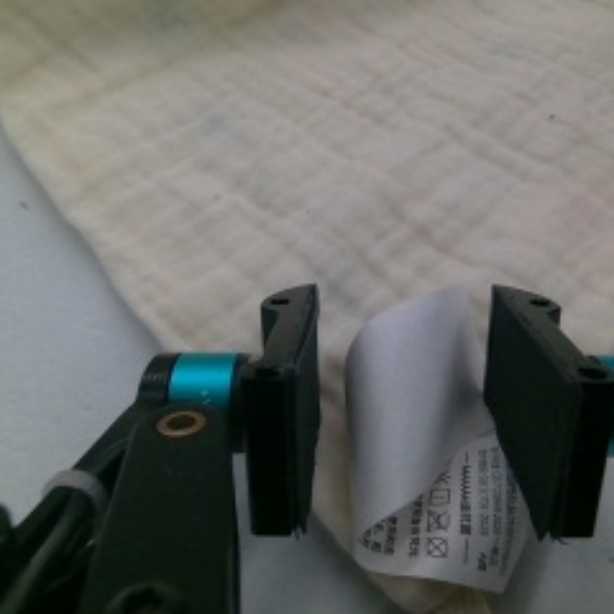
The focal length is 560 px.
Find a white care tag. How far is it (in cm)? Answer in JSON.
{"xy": [443, 523], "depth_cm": 8.1}
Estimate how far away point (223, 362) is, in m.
0.079
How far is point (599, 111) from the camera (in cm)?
15.1
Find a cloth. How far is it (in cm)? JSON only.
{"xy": [385, 149], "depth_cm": 14.2}
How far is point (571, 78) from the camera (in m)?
0.157
